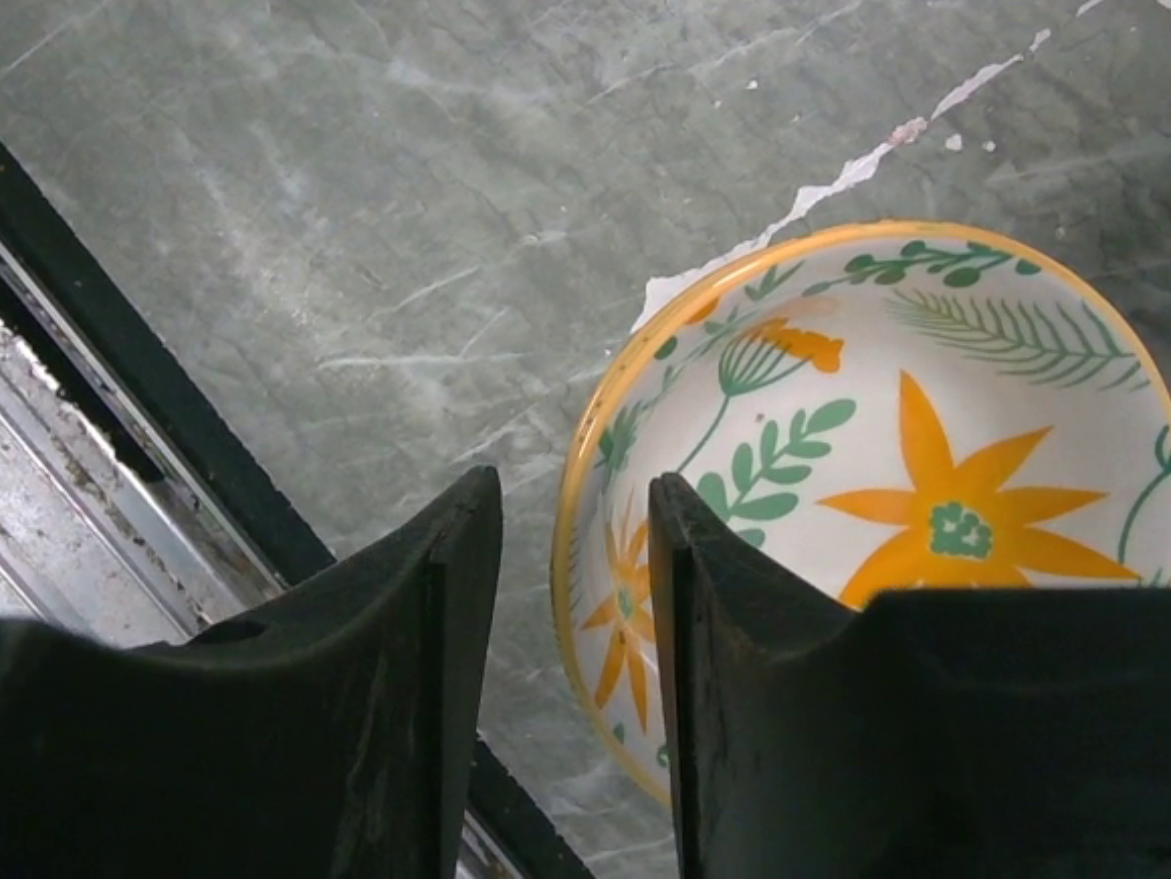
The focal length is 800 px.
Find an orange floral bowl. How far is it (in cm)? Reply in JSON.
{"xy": [901, 403], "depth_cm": 18.1}
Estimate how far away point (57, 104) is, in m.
0.197
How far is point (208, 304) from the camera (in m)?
0.205
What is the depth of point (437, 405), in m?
0.209
